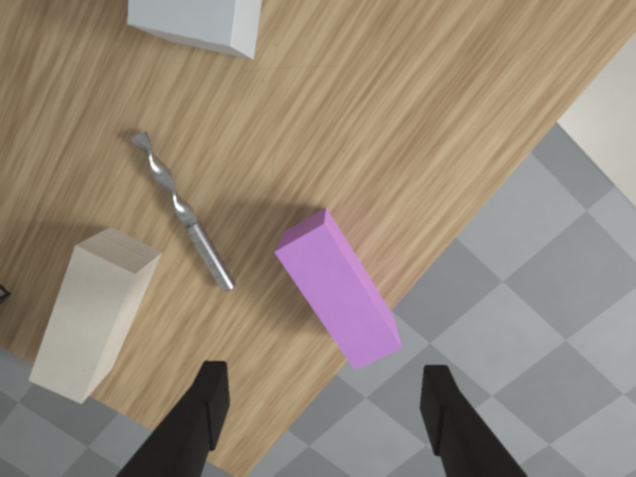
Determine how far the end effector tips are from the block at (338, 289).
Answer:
0.062 m
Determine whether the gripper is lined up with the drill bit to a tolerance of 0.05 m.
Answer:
no
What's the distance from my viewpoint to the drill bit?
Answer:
0.216 m
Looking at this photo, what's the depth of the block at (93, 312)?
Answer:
0.209 m
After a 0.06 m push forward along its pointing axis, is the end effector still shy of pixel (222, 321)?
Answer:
yes
